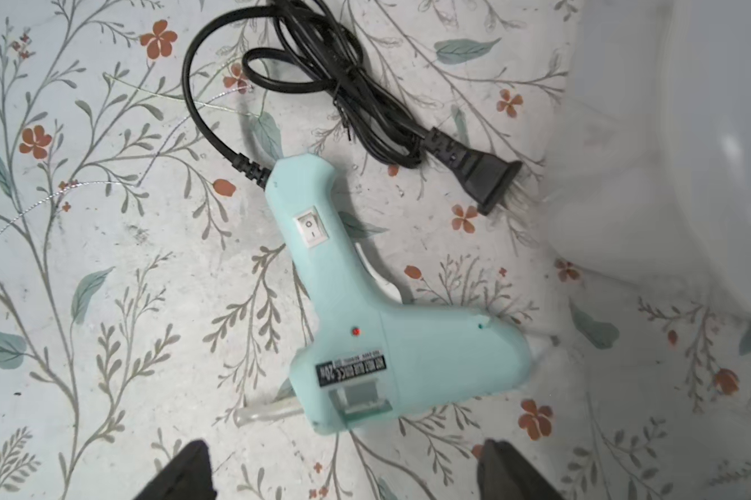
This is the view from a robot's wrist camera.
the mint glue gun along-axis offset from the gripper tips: 6 centimeters
